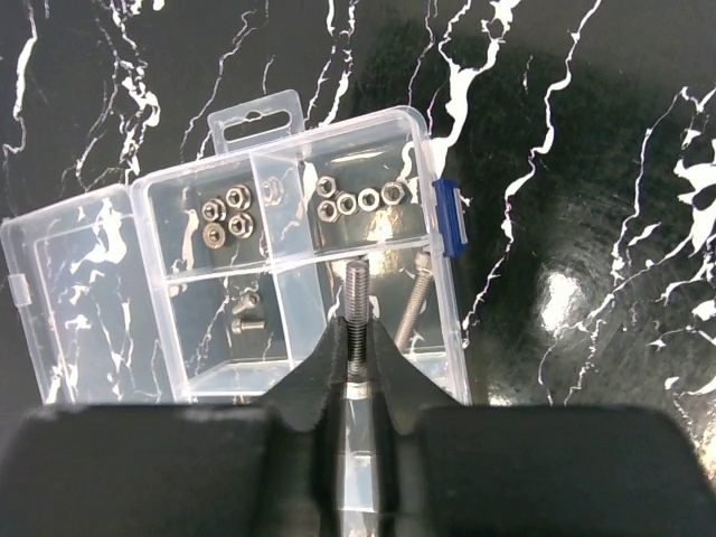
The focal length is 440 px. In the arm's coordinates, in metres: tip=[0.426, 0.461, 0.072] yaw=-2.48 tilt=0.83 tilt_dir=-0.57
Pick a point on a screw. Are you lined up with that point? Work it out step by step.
Screw: pixel (411, 310)
Where the gripper would land if it went straight down: (397, 306)
Error right in the image ≈ 0.007 m
Error up in the image ≈ -0.001 m
Image right, in the arm's axes = (cos(yaw), sin(yaw)) = (cos(-2.48), sin(-2.48)) = (-0.789, -0.614)
Image up, in the arm's axes = (-sin(yaw), cos(yaw)) = (0.614, -0.789)
Move = error right × image right + error up × image up = 0.007 × (-0.789, -0.614) + (-0.001) × (0.614, -0.789) = (-0.006, -0.004) m
Goal = tip + move = (0.426, 0.461) + (-0.006, -0.004) = (0.420, 0.457) m
Length of the move = √((-0.006)² + (-0.004)²) = 0.007 m
Lined up (within 0.02 m)? 0.007 < 0.02, so yes
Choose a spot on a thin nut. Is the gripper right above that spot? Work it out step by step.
Thin nut: pixel (329, 213)
Where the gripper would land if it went straight down: (397, 306)
Error right in the image ≈ -0.033 m
Error up in the image ≈ 0.042 m
Image right, in the arm's axes = (cos(yaw), sin(yaw)) = (cos(-2.48), sin(-2.48)) = (-0.789, -0.614)
Image up, in the arm's axes = (-sin(yaw), cos(yaw)) = (0.614, -0.789)
Move = error right × image right + error up × image up = -0.033 × (-0.789, -0.614) + 0.042 × (0.614, -0.789) = (0.052, -0.013) m
Goal = tip + move = (0.426, 0.461) + (0.052, -0.013) = (0.478, 0.448) m
Length of the move = √(0.052² + (-0.013)²) = 0.054 m
Lined up (within 0.02 m)? 0.054 ≥ 0.02, so no
